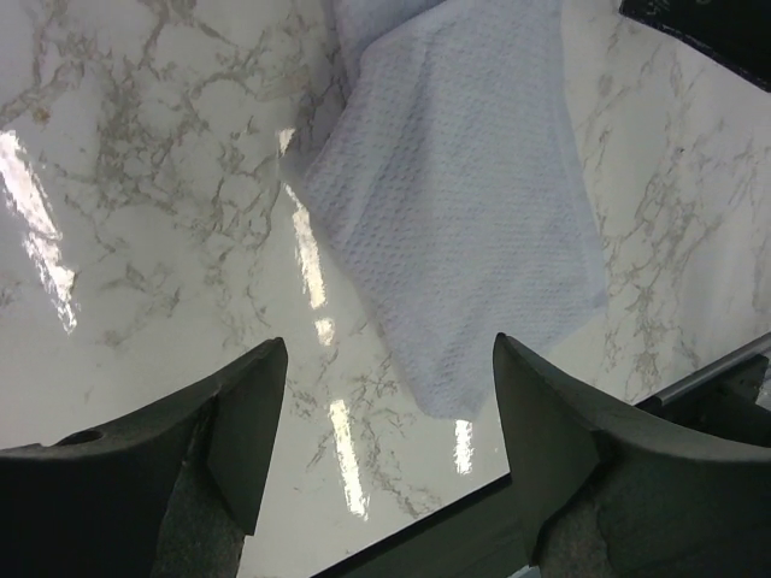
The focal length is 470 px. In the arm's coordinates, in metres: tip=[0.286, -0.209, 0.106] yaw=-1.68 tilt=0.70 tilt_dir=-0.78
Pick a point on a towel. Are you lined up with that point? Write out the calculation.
Towel: at (442, 192)
Spot straight below the gripper: (297, 270)
Error right in the image ≈ 0.074 m
Error up in the image ≈ 0.034 m
Image right, in the arm's axes = (cos(yaw), sin(yaw)) = (cos(-1.68), sin(-1.68)) = (-0.109, -0.994)
Image up, in the arm's axes = (-sin(yaw), cos(yaw)) = (0.994, -0.109)
Move = error right × image right + error up × image up = 0.074 × (-0.109, -0.994) + 0.034 × (0.994, -0.109) = (0.026, -0.077) m
Goal = tip + move = (0.286, -0.209) + (0.026, -0.077) = (0.312, -0.286) m
Distance to move = √(0.026² + (-0.077)²) = 0.081 m
Lined up (within 0.02 m)? 0.081 ≥ 0.02, so no
